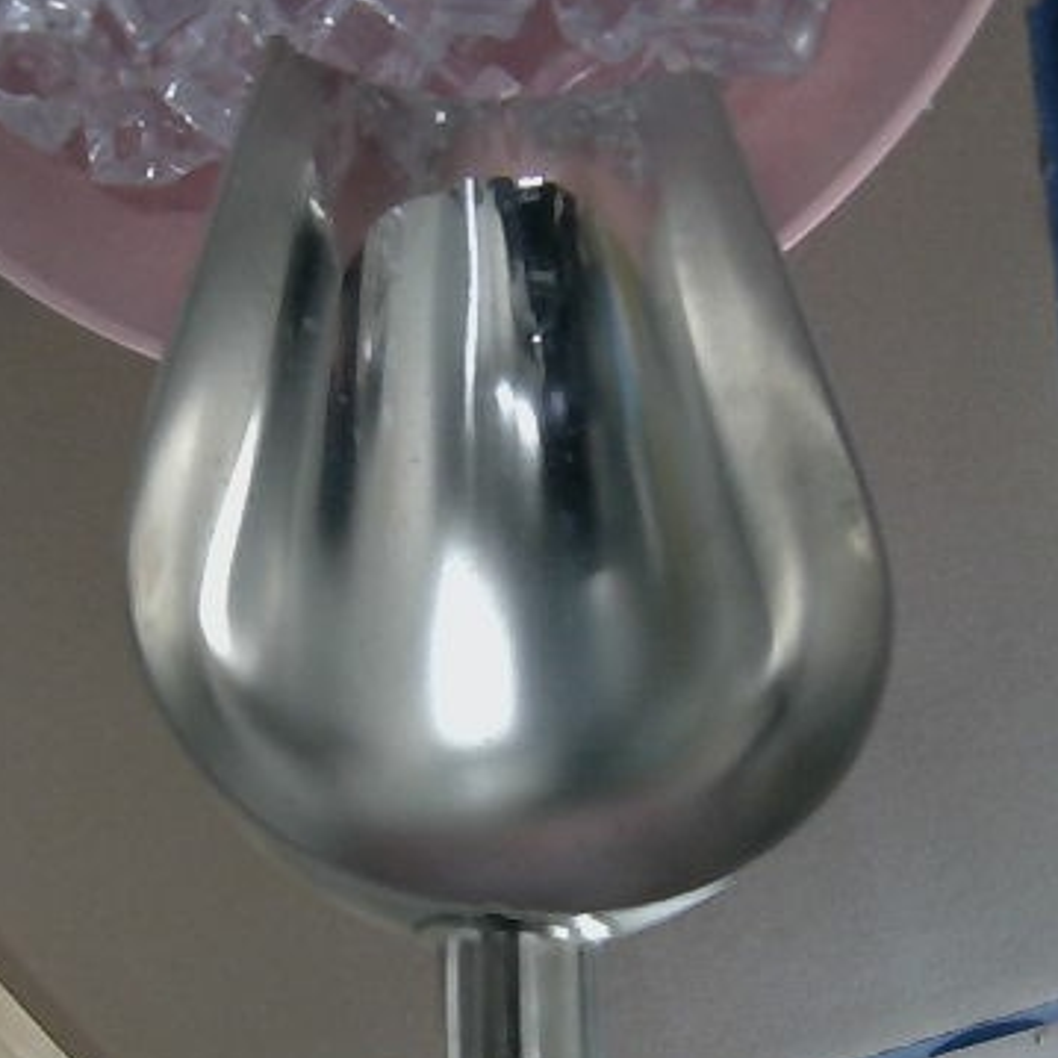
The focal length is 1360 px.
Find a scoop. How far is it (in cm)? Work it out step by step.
Location: (514, 608)
Opposite edges: (226, 794), (878, 552)
Size in the image = √((878 - 226)² + (794 - 552)²) = 695 px
Physical size ≈ 7.1 cm
Distance = focal length · physical size / size in the image = 1360 · 7.1 / 695 = 13.9 cm
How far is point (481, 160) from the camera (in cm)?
13.8
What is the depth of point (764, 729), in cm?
13.4
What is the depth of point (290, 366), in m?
0.136
